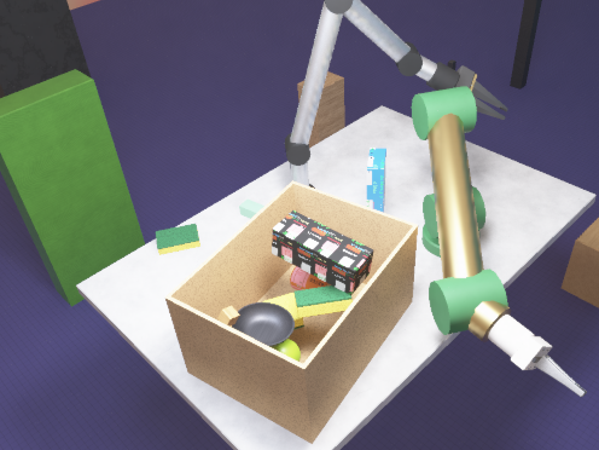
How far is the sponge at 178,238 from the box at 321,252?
Around 498 mm.
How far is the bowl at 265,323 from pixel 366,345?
Around 199 mm.
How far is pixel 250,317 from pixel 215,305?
Around 99 mm.
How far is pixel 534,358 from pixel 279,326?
Around 453 mm.
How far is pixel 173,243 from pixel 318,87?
Around 512 mm.
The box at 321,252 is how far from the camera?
Around 1144 mm.
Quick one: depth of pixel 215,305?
Around 1217 mm.
